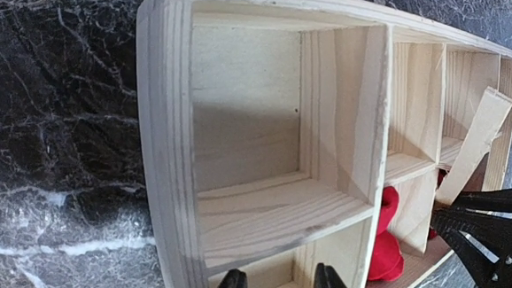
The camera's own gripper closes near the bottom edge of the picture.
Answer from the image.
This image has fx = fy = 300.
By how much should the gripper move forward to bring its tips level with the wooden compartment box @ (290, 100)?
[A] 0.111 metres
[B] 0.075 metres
[B] 0.075 metres
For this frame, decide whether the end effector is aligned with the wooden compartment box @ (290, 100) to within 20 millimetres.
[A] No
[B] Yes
[A] No
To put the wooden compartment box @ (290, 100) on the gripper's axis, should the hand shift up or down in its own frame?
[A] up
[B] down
[A] up
